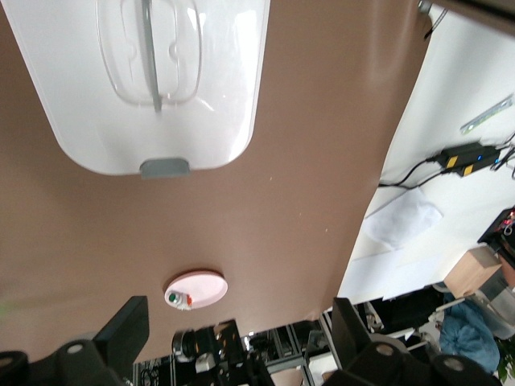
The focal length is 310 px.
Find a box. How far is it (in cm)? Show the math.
Pixel: (478, 264)
Opposite edges: (451, 291), (491, 251)
Size in pixels = √((491 - 451)² + (291 - 251)²) = 57 px
True size ≈ 24.8 cm
Distance = focal length · true size / size in pixels = 310 · 24.8 / 57 = 134.9 cm
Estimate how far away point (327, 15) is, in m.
0.482
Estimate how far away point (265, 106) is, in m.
0.564
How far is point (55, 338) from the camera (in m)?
0.921
